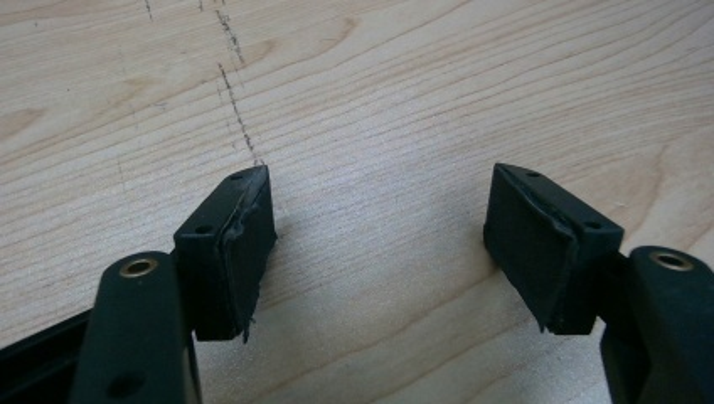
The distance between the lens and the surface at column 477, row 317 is 10.0 cm.
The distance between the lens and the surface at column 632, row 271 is 6.4 cm.
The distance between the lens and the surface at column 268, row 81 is 13.6 cm.
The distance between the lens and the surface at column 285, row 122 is 12.8 cm.
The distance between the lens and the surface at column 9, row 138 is 12.3 cm.
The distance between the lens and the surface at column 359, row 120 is 12.8 cm.
